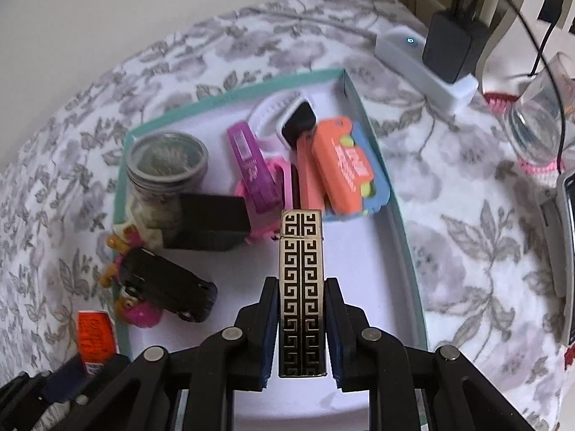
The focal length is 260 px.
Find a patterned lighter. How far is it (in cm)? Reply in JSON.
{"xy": [301, 265], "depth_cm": 11.5}
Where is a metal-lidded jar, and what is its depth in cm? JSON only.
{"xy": [167, 164], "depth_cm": 18.0}
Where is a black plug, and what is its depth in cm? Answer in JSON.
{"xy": [456, 40], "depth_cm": 14.4}
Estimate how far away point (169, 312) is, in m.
0.190
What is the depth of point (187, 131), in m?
0.242
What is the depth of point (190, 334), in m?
0.183
